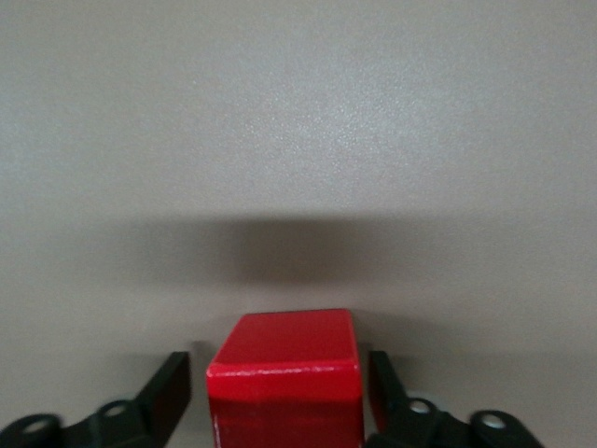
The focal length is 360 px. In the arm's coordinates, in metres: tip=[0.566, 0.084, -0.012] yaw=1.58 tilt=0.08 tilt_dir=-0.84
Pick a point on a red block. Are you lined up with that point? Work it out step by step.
Red block: pixel (284, 387)
Spot straight below the gripper: (278, 364)
Error right in the image ≈ 0.009 m
Error up in the image ≈ 0.022 m (measured parallel to the ground, though from here the point appears below the landing spot)
Image right, in the arm's axes = (cos(yaw), sin(yaw)) = (cos(1.58), sin(1.58)) = (-0.009, 1.000)
Image up, in the arm's axes = (-sin(yaw), cos(yaw)) = (-1.000, -0.009)
Move = error right · image right + error up · image up = 0.009 · (-0.009, 1.000) + 0.022 · (-1.000, -0.009) = (-0.022, 0.009) m
Goal = tip + move = (0.566, 0.084) + (-0.022, 0.009) = (0.544, 0.093) m
Length of the move = √((-0.022)² + 0.009²) = 0.024 m
Lined up (within 0.02 m)? 0.024 ≥ 0.02, so no
